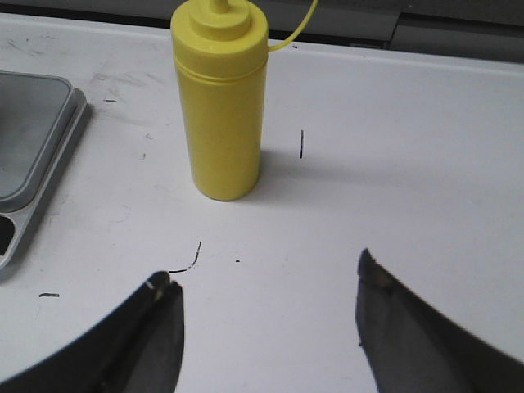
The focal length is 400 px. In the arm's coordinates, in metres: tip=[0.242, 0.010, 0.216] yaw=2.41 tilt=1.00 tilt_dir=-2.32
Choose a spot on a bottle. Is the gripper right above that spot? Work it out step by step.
Bottle: pixel (221, 48)
Spot straight below the gripper: below the image
Offset right in the image ≈ -0.024 m
Offset up in the image ≈ 0.163 m
Image right, in the arm's axes = (cos(yaw), sin(yaw)) = (cos(2.41), sin(2.41)) = (-0.744, 0.668)
Image up, in the arm's axes = (-sin(yaw), cos(yaw)) = (-0.668, -0.744)
Move = offset right × image right + offset up × image up = -0.024 × (-0.744, 0.668) + 0.163 × (-0.668, -0.744) = (-0.091, -0.137) m
Target = tip + move = (0.242, 0.010) + (-0.091, -0.137) = (0.151, -0.127) m
Distance to move = √((-0.091)² + (-0.137)²) = 0.164 m
Lined up (within 0.02 m)? 0.164 ≥ 0.02, so no
